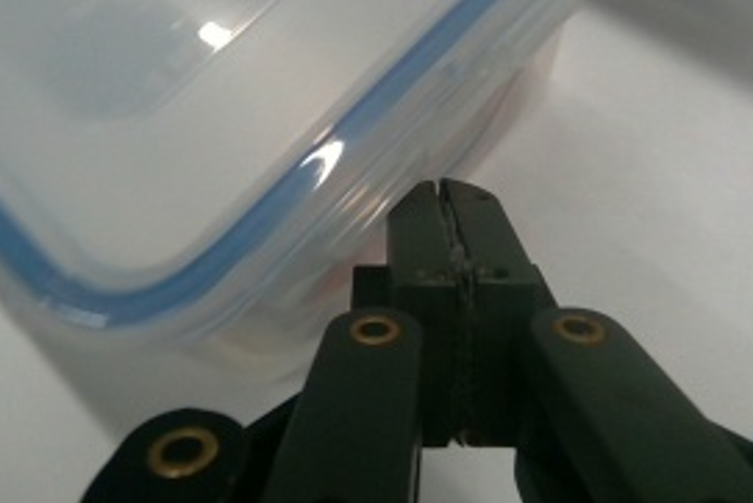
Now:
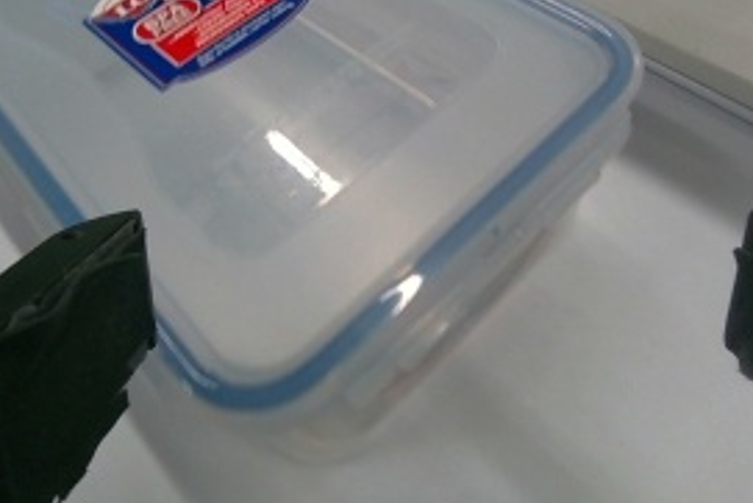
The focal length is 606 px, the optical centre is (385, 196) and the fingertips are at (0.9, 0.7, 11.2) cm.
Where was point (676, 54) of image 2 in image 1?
out of view
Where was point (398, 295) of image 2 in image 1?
[320, 160]
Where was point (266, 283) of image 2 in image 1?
[146, 159]
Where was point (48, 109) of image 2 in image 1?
out of view
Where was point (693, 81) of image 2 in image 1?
out of view
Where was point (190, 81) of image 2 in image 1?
out of view
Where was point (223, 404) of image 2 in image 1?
[93, 318]
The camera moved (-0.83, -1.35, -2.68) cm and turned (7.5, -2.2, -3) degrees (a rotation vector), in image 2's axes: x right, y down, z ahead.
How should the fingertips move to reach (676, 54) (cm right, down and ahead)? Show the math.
Same point in image 1: out of view, so can't triangulate
Depth by eye: about 20.7 cm
Right of the camera = (x - centre x) * depth / focal length = (676 - 385) * 20.7 / 606 = 9.9 cm
Down from the camera = (y - centre y) * depth / focal length = (54 - 196) * 20.7 / 606 = -4.9 cm
From the fingertips = (right, down, depth) - fingertips = (9.9, -4.9, 20.7) - (0.9, 0.7, 11.2) = (9.0, -5.6, 9.5) cm
Between the fingers? no
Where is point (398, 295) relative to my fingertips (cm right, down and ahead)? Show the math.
Same point in image 1: (320, 160)
Lens distortion: small
Corrected for the turn = (320, 160) rotated by (-7.5, 2.2, 3) degrees = (343, 237)
Shift in y = 237 - 295 = -58 px
Pixels from centre = 237 - 196 = 41 px
Depth = (focal length * move down - pixels from centre * move ahead) / shift = (606 * (-1.35) - 41 * (-2.68)) / (-58) = (-818.1 - (-109.88)) / (-58) = -708.22 / (-58) = 12.2 cm
Right of the camera = (x - centre x) * depth / focal length = (398 - 385) * 12.2 / 606 = 0.3 cm
Down from the camera = (y - centre y) * depth / focal length = (295 - 196) * 12.2 / 606 = 2.0 cm
From the fingertips = (right, down, depth) - fingertips = (0.3, 2.0, 12.2) - (0.9, 0.7, 11.2) = (-0.6, 1.3, 1.0) cm
Between the fingers? maybe
